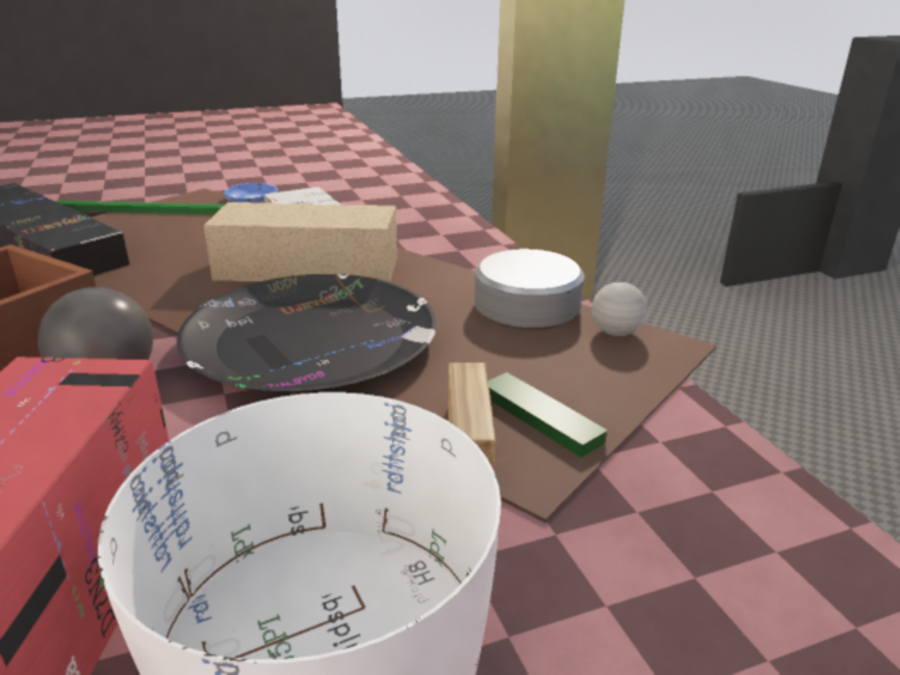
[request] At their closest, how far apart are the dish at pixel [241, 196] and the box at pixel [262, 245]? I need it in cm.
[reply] 14.0 cm
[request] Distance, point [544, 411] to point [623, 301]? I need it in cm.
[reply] 12.7 cm
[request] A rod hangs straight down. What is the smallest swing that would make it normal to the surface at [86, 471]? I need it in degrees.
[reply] 90 degrees
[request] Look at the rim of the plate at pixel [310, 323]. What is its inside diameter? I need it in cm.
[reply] 17.7 cm
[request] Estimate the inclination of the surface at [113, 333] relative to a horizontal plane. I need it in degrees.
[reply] 64 degrees
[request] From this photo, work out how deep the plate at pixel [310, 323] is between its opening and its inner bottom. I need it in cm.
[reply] 1.1 cm
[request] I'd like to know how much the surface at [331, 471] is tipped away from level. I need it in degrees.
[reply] 85 degrees
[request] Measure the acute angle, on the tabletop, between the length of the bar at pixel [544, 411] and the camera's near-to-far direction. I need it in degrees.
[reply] 40 degrees
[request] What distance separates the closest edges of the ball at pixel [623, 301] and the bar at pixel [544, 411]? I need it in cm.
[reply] 9.6 cm
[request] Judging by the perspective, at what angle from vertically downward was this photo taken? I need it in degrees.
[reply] 62 degrees
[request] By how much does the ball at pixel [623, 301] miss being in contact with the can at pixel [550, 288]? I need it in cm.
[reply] 1.4 cm
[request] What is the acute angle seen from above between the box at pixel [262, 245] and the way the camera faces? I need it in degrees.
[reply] 87 degrees
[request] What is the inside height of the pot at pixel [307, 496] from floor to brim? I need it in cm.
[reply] 7.6 cm
